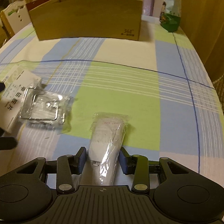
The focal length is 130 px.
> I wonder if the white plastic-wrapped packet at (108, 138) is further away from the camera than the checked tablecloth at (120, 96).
no
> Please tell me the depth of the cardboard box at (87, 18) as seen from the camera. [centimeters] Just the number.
28.3
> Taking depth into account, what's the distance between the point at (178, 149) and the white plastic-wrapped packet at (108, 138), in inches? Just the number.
4.5
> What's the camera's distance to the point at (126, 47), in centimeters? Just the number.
30.8
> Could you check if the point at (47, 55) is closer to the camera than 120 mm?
no
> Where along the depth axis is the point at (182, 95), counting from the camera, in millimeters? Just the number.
228
